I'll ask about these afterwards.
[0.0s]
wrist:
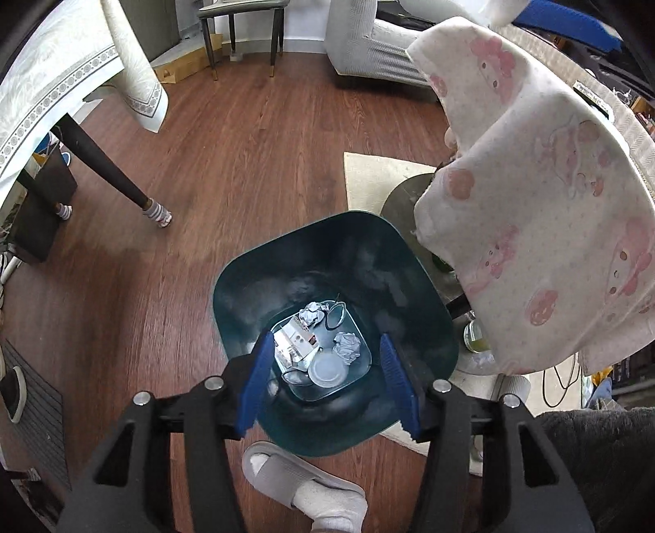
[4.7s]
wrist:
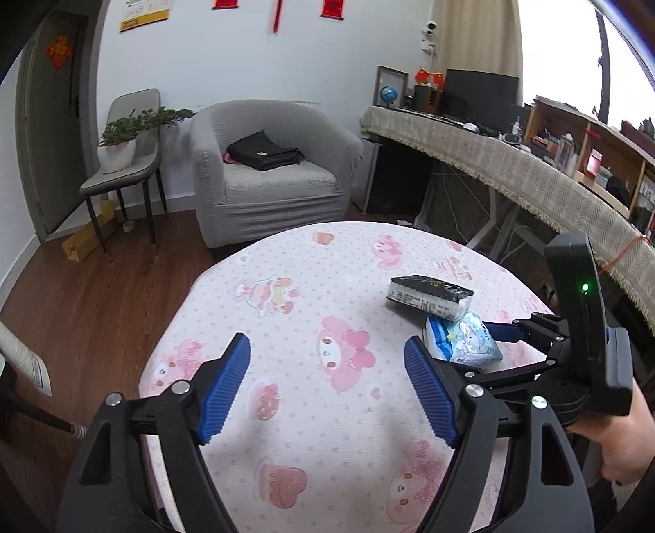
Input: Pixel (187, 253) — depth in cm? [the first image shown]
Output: 54.4 centimeters or so.
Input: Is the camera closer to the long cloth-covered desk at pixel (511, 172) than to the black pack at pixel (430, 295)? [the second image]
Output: nope
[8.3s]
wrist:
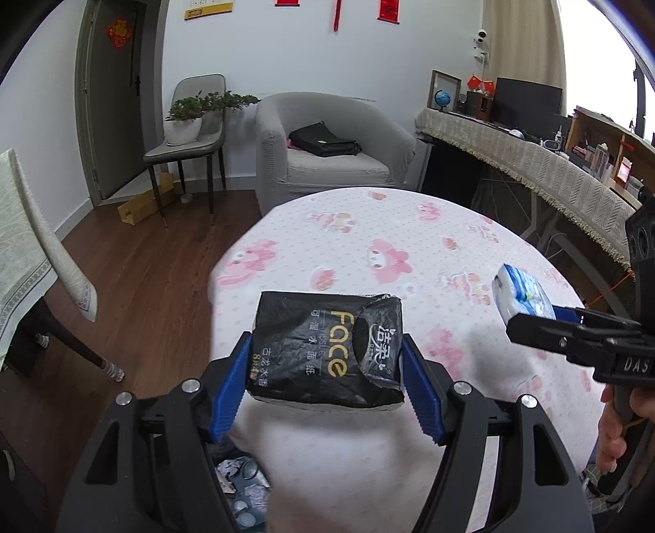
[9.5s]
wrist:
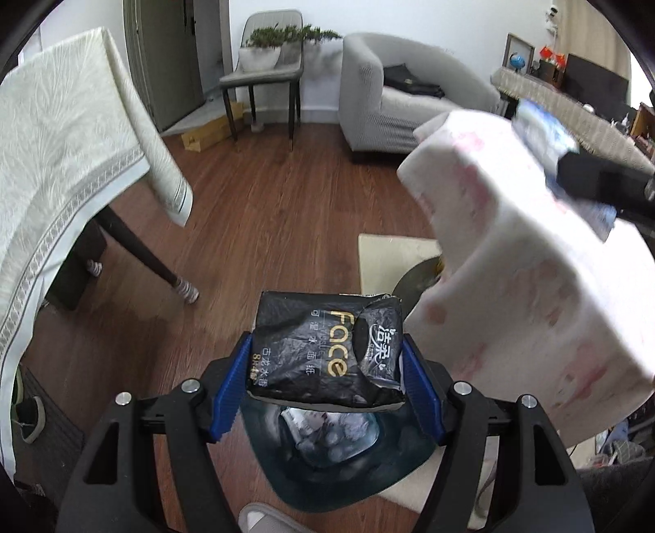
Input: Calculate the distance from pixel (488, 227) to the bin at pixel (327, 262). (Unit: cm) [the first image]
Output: About 24.7 centimeters apart.
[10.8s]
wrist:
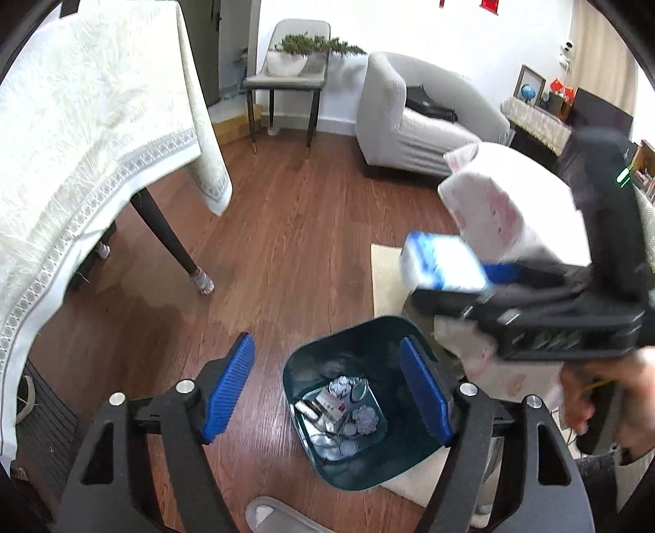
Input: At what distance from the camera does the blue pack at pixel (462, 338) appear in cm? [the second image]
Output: I'd estimate 18.9 centimeters.
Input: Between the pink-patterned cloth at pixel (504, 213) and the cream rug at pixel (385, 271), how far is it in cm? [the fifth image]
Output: Around 59.0 centimeters.
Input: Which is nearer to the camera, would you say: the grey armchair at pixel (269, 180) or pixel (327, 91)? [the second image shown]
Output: The grey armchair at pixel (269, 180) is closer.
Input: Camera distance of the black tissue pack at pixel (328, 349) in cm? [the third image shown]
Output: The camera is 10.4 centimeters from the black tissue pack at pixel (328, 349).
